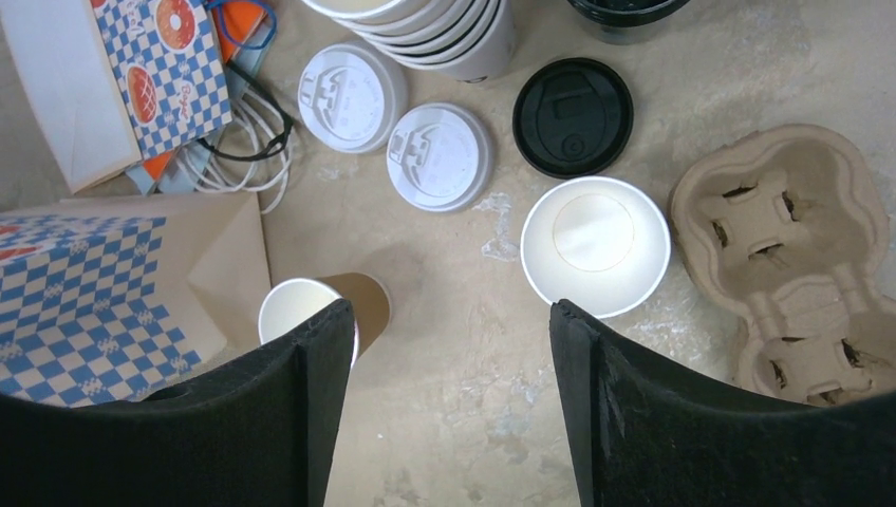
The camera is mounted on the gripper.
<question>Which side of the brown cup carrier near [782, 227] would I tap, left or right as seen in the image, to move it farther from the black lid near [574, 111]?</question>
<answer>left</answer>
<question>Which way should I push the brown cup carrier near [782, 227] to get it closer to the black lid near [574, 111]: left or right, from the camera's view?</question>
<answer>left</answer>
